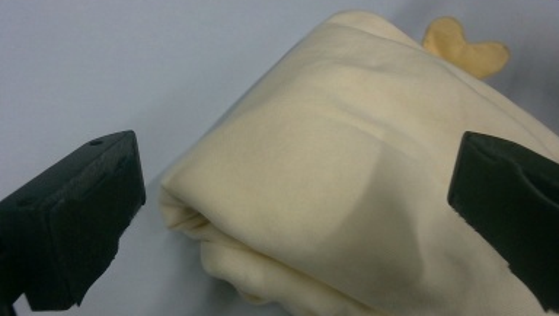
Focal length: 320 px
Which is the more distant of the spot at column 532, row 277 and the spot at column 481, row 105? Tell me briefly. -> I'd go with the spot at column 481, row 105.
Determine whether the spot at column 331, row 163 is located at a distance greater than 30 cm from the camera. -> no
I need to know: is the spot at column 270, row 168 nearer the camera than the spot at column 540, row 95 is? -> yes
